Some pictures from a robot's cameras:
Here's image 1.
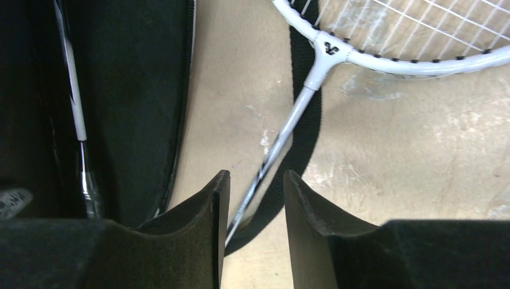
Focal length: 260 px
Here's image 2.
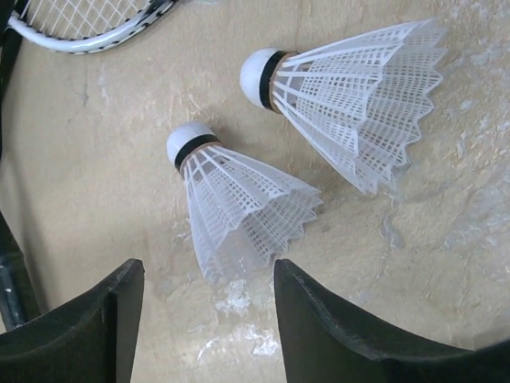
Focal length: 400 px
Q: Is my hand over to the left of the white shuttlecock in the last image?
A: Yes
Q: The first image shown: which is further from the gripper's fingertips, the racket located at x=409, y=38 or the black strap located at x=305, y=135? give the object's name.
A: The racket
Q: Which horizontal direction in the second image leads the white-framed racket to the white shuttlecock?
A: Right
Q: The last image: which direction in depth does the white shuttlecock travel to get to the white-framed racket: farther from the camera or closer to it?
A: Farther
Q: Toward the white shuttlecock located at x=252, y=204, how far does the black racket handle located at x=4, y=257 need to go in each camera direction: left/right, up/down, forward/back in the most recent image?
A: Right 15.8 centimeters, then up 3.0 centimeters, then back 10.5 centimeters
